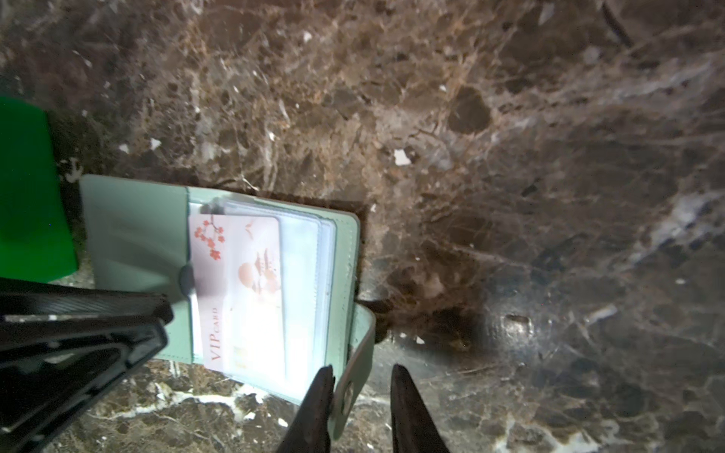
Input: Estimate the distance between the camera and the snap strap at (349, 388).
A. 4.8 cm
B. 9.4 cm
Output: B.
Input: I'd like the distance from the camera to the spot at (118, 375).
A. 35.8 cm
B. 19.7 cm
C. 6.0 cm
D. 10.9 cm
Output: D.
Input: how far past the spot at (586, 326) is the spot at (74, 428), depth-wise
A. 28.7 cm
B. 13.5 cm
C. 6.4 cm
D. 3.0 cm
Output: B.
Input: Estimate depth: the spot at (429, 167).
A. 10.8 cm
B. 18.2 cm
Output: A.
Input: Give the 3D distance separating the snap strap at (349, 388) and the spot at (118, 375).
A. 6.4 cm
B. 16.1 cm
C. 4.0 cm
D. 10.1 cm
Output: D.
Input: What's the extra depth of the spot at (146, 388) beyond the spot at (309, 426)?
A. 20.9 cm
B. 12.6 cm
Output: B.
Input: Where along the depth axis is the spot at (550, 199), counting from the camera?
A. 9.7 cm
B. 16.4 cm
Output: A.
